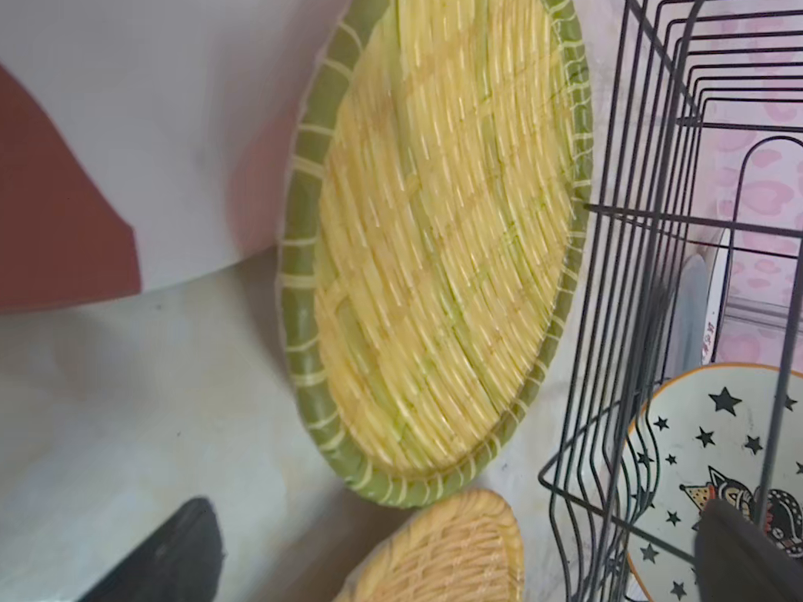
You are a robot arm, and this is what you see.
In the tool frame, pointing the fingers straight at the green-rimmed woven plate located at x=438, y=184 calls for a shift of 0.3 centimetres left and 2.3 centimetres up.
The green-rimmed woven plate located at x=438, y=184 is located 10.6 centimetres from the end effector's fingertips.
